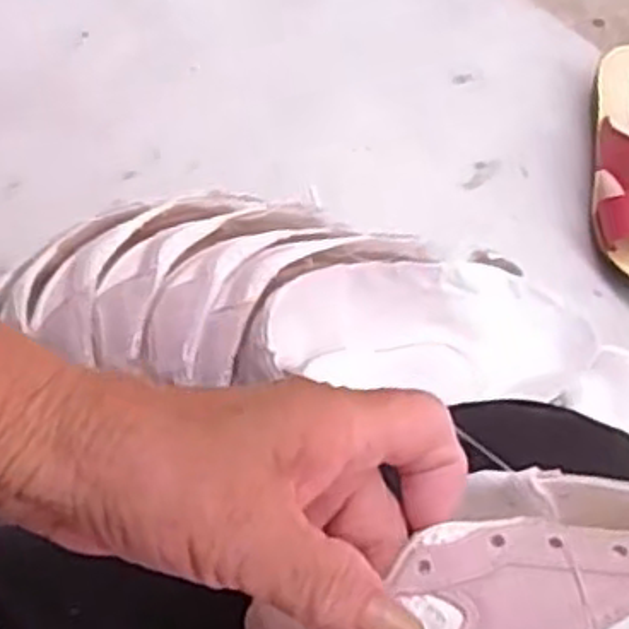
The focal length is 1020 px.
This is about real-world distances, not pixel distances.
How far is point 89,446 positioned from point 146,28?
75.5 cm

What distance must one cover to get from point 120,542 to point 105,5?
788 mm

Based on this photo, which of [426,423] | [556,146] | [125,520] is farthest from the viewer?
[556,146]

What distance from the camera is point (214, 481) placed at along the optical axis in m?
0.250

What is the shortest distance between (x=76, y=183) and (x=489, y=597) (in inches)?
27.04

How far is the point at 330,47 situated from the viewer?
36.48 inches

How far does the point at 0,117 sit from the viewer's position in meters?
0.897

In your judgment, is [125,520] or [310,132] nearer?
[125,520]

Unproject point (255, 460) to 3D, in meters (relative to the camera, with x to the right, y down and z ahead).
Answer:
(-0.015, 0.037, 0.257)

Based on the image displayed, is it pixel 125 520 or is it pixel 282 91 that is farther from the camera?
pixel 282 91

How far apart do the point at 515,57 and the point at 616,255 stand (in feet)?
0.688

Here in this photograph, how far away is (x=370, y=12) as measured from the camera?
0.941m

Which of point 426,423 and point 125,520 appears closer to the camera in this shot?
point 125,520

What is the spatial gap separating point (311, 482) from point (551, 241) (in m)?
0.618

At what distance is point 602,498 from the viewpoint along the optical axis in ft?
1.069

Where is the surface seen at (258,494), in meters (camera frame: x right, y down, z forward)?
(-0.014, 0.045, 0.253)

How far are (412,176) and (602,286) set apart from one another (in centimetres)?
18.6

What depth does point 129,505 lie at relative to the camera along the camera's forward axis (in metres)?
0.249

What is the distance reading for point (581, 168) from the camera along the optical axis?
2.807ft

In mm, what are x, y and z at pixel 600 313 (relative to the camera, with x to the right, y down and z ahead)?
(232, -1, 823)

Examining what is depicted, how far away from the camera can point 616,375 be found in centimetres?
66.8

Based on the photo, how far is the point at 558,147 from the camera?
0.865 m

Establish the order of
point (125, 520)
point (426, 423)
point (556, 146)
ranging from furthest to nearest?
point (556, 146) > point (426, 423) > point (125, 520)
